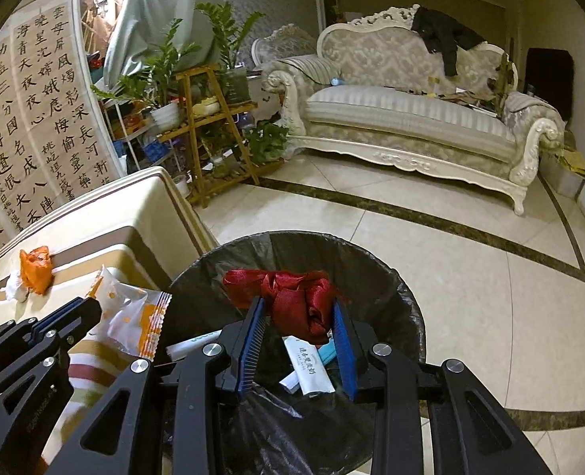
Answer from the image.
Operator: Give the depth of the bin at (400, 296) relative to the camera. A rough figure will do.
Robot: 21 cm.
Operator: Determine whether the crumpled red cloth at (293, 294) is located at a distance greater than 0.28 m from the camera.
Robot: Nope.
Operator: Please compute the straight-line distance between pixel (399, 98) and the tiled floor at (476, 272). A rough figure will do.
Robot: 98 cm.
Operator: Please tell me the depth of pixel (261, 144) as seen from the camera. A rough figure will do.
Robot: 135 cm.
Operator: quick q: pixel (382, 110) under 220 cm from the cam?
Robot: Yep.
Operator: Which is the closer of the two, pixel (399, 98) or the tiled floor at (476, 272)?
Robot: The tiled floor at (476, 272).
